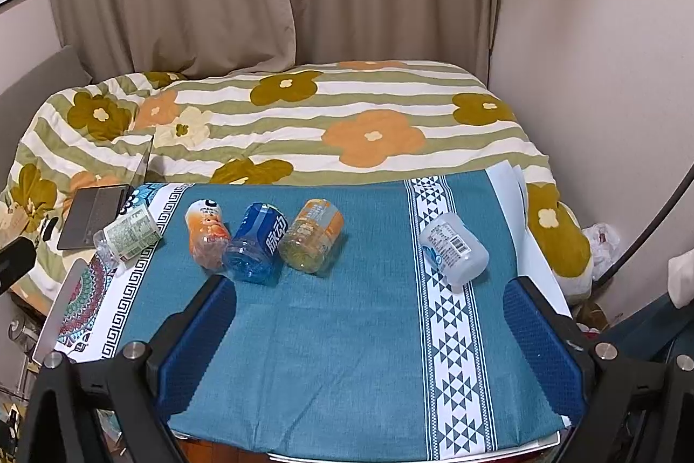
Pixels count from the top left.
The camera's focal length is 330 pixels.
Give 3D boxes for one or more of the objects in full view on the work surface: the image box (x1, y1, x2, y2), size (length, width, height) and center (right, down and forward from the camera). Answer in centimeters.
1. blue labeled plastic bottle: [223, 203, 288, 284]; [8.8, 5.7, 6.2]; [-11.1, 2.4, 42.1] cm
2. clear plastic bottle: [419, 213, 489, 288]; [7.8, 5.3, 6.0]; [12.7, 3.2, 39.4] cm
3. clear plastic bottle: [279, 199, 344, 274]; [8.1, 5.8, 6.0]; [-4.3, 1.0, 42.8] cm
4. clear plastic bottle: [185, 200, 231, 271]; [8.6, 5.7, 5.9]; [-19.3, 1.2, 44.0] cm

